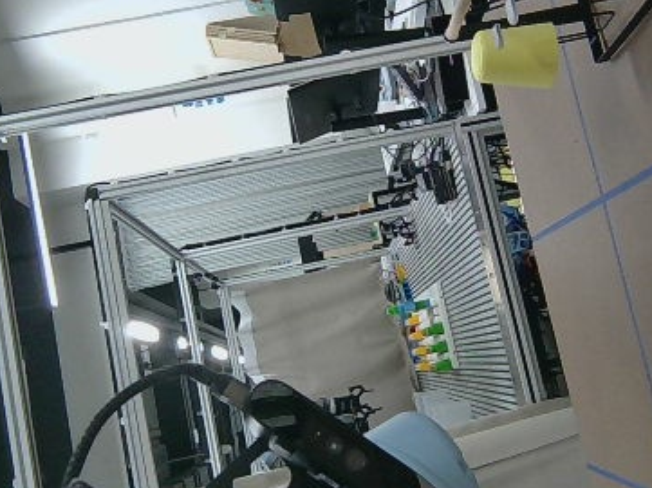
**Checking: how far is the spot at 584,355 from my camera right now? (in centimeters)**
The camera is 130.2 centimeters from the spot at 584,355.

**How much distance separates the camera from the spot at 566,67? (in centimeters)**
110.4 centimeters, roughly.

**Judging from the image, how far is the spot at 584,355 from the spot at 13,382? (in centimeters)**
Estimated: 97.1 centimeters.

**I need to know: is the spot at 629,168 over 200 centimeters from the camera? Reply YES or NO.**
NO

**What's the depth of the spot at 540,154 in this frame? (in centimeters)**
It's about 130.8 centimeters away.

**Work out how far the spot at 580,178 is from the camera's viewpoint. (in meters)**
About 1.139 meters.

